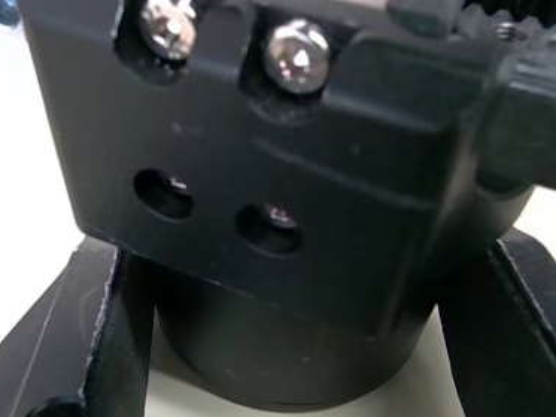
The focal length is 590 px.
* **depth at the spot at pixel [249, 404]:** 0.088 m
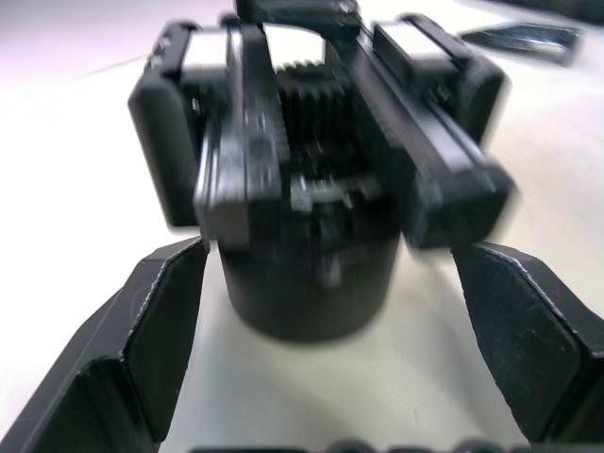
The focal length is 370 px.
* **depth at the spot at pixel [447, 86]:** 0.068 m
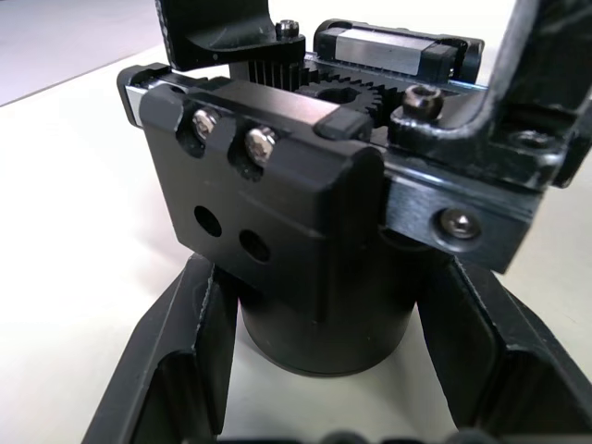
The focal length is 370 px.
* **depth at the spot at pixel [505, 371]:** 0.058 m
